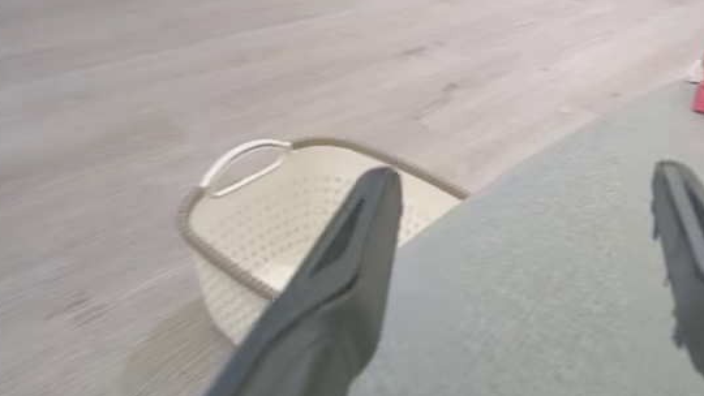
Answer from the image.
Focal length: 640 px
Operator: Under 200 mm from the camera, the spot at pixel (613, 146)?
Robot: No
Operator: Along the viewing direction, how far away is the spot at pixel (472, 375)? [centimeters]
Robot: ~27.1 cm
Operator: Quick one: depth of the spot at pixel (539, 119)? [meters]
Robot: ~1.174 m
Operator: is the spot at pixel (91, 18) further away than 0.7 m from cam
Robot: Yes
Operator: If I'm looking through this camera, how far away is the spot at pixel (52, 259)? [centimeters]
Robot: ~84.9 cm
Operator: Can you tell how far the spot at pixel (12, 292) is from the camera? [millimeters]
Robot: ~806 mm
